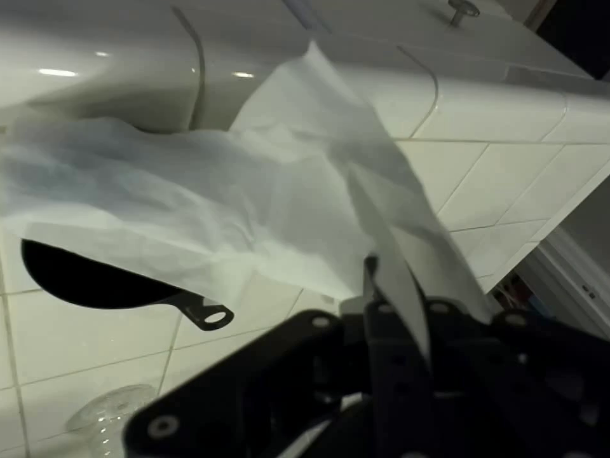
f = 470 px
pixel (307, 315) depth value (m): 0.122
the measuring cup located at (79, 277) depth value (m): 0.229
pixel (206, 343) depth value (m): 0.424
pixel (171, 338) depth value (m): 0.390
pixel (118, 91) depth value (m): 0.200
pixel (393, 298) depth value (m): 0.135
